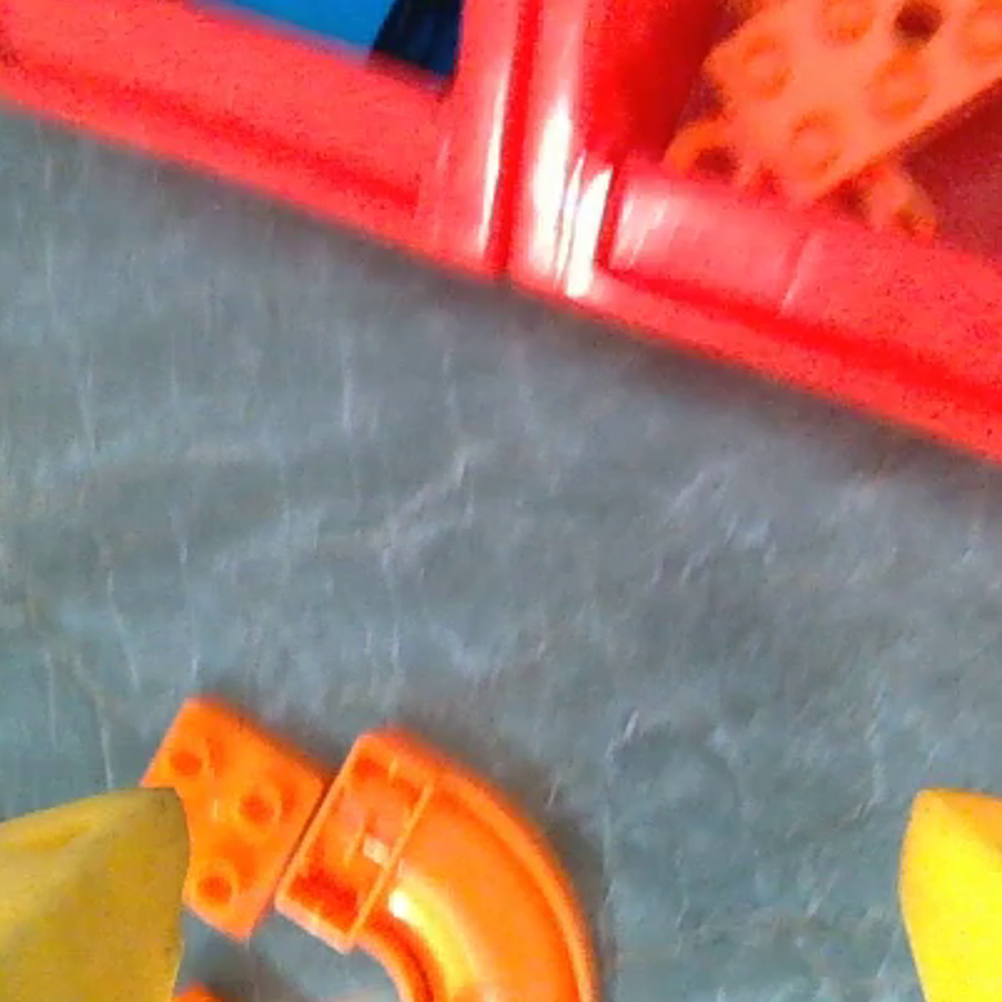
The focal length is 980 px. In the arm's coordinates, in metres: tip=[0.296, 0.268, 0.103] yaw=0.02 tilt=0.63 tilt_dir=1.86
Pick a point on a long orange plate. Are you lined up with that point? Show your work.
Long orange plate: at (958, 18)
Where the gripper would land if lowered straight down: (634, 733)
Gap right in the image ≈ 0.056 m
Gap up in the image ≈ 0.117 m
Image right, in the arm's axes = (cos(yaw), sin(yaw)) = (cos(0.02), sin(0.02)) = (1.000, 0.020)
Image up, in the arm's axes = (-sin(yaw), cos(yaw)) = (-0.020, 1.000)
Move = gap right * image right + gap up * image up = 0.056 * (1.000, 0.020) + 0.117 * (-0.020, 1.000) = (0.054, 0.118) m
Goal = tip + move = (0.296, 0.268) + (0.054, 0.118) = (0.350, 0.386) m
Length of the move = sqrt(0.054^2 + 0.118^2) = 0.130 m
Lined up (within 0.02 m)? 0.130 >= 0.02, so no
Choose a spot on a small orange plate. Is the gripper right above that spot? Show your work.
Small orange plate: at (238, 801)
Where the gripper would land if lowered straight down: (634, 733)
Gap right in the image ≈ -0.070 m
Gap up in the image ≈ -0.012 m
Image right, in the arm's axes = (cos(yaw), sin(yaw)) = (cos(0.02), sin(0.02)) = (1.000, 0.020)
Image up, in the arm's axes = (-sin(yaw), cos(yaw)) = (-0.020, 1.000)
Move = gap right * image right + gap up * image up = -0.070 * (1.000, 0.020) + (-0.012) * (-0.020, 1.000) = (-0.070, -0.013) m
Goal = tip + move = (0.296, 0.268) + (-0.070, -0.013) = (0.226, 0.255) m
Length of the move = sqrt((-0.070)^2 + (-0.013)^2) = 0.071 m
Lined up (within 0.02 m)? 0.071 >= 0.02, so no
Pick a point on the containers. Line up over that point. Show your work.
Containers: at (858, 330)
Where the gripper would land if lowered straight down: (634, 733)
Gap right in the image ≈ 0.037 m
Gap up in the image ≈ 0.064 m
Image right, in the arm's axes = (cos(yaw), sin(yaw)) = (cos(0.02), sin(0.02)) = (1.000, 0.020)
Image up, in the arm's axes = (-sin(yaw), cos(yaw)) = (-0.020, 1.000)
Move = gap right * image right + gap up * image up = 0.037 * (1.000, 0.020) + 0.064 * (-0.020, 1.000) = (0.036, 0.065) m
Goal = tip + move = (0.296, 0.268) + (0.036, 0.065) = (0.332, 0.333) m
Length of the move = sqrt(0.036^2 + 0.065^2) = 0.074 m
Already lined up (within 0.02 m)? 0.074 >= 0.02, so no
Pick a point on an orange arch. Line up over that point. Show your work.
Orange arch: at (472, 881)
Where the gripper would land if lowered straight down: (634, 733)
Gap right in the image ≈ -0.027 m
Gap up in the image ≈ -0.023 m
Image right, in the arm's axes = (cos(yaw), sin(yaw)) = (cos(0.02), sin(0.02)) = (1.000, 0.020)
Image up, in the arm's axes = (-sin(yaw), cos(yaw)) = (-0.020, 1.000)
Move = gap right * image right + gap up * image up = -0.027 * (1.000, 0.020) + (-0.023) * (-0.020, 1.000) = (-0.027, -0.024) m
Goal = tip + move = (0.296, 0.268) + (-0.027, -0.024) = (0.269, 0.244) m
Length of the move = sqrt((-0.027)^2 + (-0.024)^2) = 0.036 m
Already lined up (within 0.02 m)? 0.036 >= 0.02, so no
